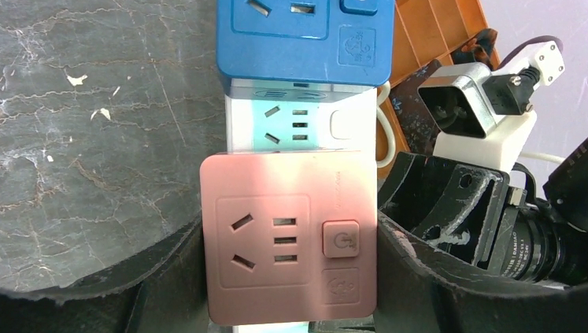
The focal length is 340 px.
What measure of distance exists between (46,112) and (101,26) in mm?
69

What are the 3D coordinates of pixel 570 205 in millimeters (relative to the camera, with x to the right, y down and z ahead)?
(177, 25, 214)

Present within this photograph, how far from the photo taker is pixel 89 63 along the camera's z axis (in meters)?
0.218

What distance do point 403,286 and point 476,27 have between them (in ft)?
1.840

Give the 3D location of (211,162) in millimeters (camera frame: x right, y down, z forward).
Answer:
(-26, -1, 109)

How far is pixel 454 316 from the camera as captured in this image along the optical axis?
0.065 metres

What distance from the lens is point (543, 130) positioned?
0.551 m

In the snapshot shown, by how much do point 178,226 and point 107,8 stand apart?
155mm

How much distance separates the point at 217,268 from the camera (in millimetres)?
112

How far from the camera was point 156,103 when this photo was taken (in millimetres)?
240

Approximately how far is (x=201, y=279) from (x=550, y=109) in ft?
2.083

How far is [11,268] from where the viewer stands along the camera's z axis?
17.8cm

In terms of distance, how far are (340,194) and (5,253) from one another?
18.3cm

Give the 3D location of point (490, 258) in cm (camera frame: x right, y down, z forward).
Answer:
(10.7, 5.0, 18.2)

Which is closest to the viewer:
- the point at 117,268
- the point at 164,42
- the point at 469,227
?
the point at 117,268

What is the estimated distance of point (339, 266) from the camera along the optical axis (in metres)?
0.115

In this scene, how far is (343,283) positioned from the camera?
4.54 inches

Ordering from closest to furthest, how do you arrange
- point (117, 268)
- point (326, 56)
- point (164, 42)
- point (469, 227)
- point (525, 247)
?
1. point (117, 268)
2. point (326, 56)
3. point (469, 227)
4. point (525, 247)
5. point (164, 42)

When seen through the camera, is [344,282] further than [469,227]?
No

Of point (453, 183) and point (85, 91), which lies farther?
point (85, 91)

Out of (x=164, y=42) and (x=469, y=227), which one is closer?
(x=469, y=227)

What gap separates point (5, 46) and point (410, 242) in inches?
9.30

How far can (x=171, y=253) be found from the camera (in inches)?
3.71
